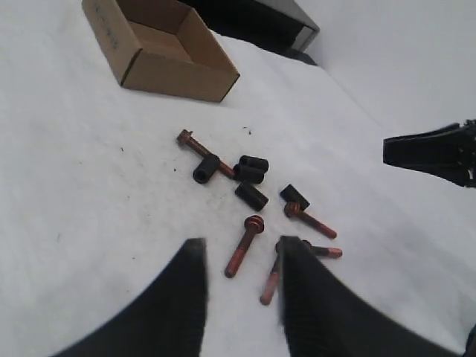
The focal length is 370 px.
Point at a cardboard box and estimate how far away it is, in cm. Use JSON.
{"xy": [158, 44], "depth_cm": 49.9}
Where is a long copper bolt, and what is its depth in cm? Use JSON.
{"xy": [253, 223], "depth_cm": 33.1}
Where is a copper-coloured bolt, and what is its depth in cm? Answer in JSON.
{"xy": [291, 208], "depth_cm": 38.1}
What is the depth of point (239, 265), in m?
0.296
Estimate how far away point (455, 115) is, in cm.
70.2
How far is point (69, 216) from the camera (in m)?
0.257
